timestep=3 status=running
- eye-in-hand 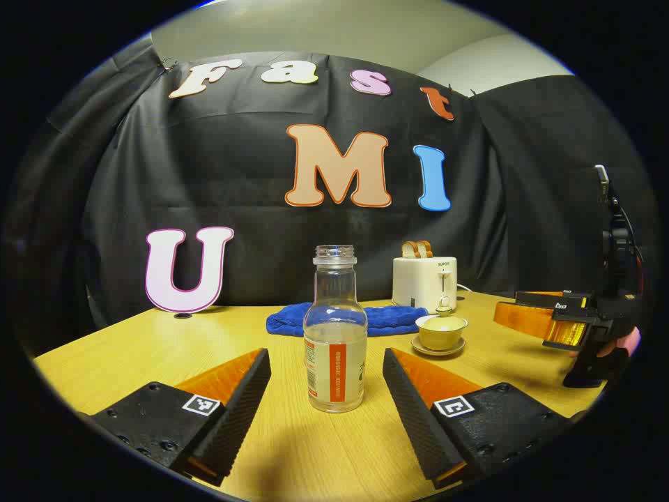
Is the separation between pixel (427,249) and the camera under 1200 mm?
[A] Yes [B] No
[A]
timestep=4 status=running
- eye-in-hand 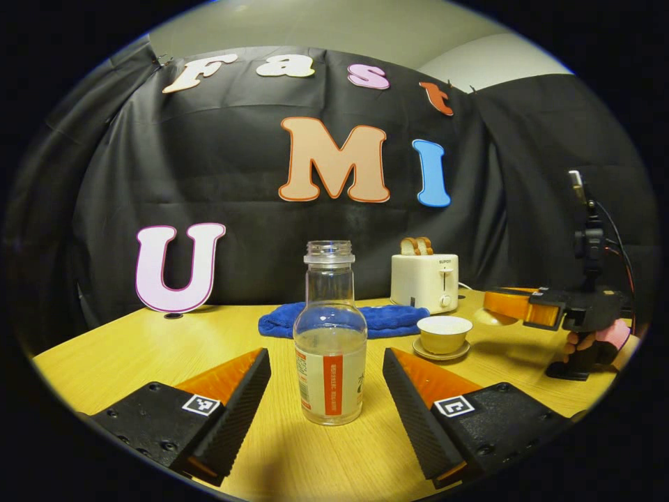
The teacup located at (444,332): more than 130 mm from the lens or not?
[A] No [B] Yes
[B]
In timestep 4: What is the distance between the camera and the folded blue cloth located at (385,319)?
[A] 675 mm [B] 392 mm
[B]
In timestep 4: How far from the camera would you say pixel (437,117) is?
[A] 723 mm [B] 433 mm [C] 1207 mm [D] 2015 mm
[A]
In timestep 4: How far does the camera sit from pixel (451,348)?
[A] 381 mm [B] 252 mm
[B]
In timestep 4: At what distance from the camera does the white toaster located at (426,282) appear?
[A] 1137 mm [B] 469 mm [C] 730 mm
[B]
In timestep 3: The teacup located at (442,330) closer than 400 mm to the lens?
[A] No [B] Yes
[B]
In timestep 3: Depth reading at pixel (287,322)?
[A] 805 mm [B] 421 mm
[B]
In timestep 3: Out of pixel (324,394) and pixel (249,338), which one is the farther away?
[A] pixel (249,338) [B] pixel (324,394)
[A]
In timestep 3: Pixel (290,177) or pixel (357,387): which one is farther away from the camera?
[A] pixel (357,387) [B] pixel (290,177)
[B]
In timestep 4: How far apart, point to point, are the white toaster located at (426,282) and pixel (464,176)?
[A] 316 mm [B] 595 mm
[B]
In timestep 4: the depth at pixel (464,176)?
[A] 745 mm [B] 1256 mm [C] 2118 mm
[A]
